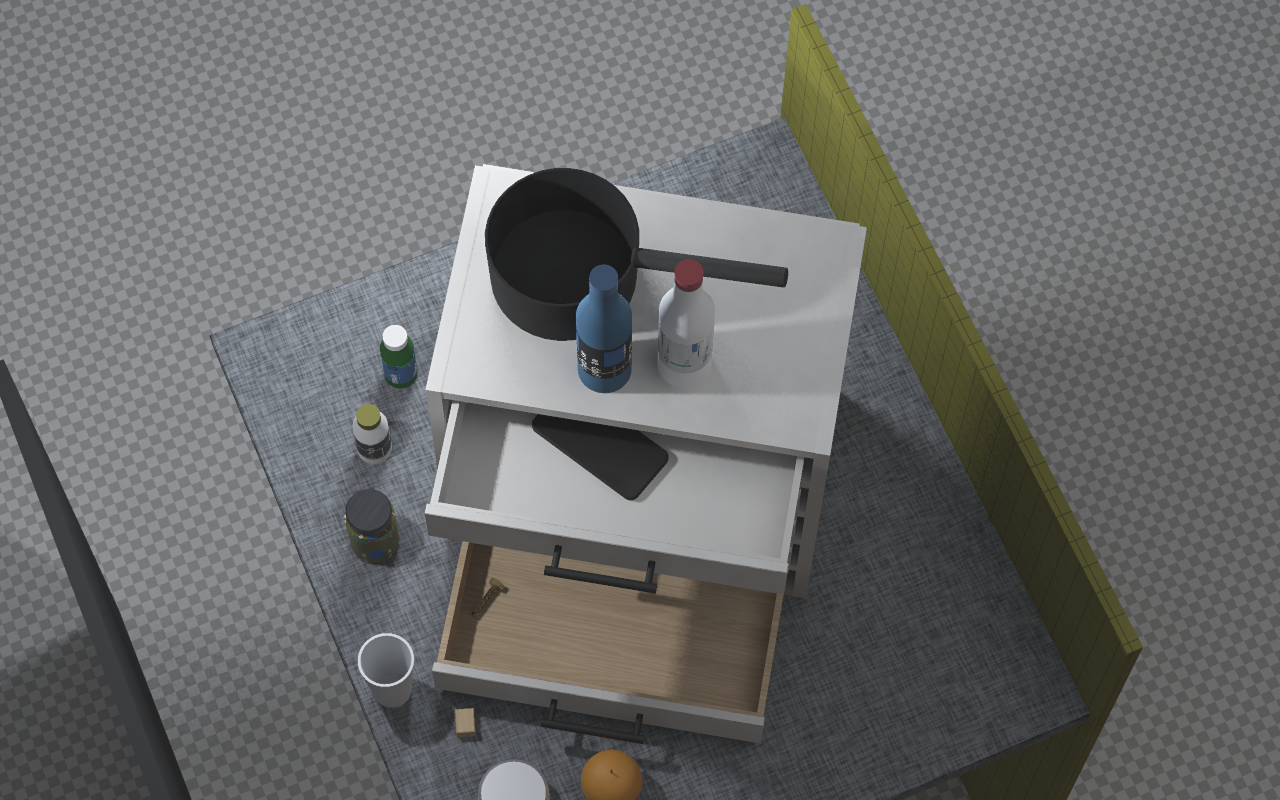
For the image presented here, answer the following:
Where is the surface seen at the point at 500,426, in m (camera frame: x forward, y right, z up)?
(3.361, -0.158, -0.030)

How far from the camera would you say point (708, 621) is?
3646 mm

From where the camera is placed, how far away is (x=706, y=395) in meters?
3.284

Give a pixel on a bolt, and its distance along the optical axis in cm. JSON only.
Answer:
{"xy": [488, 595], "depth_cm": 364.3}

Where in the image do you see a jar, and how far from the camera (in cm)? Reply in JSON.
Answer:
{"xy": [371, 526], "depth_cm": 360.1}

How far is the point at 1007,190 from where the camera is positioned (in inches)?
189.61

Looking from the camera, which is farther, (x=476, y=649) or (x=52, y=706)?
(x=52, y=706)

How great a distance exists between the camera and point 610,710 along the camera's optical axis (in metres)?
3.569

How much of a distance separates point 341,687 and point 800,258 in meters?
1.415

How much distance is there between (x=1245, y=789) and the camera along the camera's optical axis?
14.494ft

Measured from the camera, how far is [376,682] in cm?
362.6

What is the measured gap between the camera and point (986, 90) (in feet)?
16.043

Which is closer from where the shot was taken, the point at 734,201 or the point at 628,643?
the point at 628,643

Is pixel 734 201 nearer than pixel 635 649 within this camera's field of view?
No

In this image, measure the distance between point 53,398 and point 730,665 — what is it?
149.6 cm

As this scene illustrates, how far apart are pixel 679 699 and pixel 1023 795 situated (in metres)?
0.751

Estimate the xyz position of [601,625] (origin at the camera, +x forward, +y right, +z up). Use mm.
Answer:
(3643, -47, -276)

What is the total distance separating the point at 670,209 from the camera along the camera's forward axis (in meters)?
3.376

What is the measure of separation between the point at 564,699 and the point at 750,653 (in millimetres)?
241
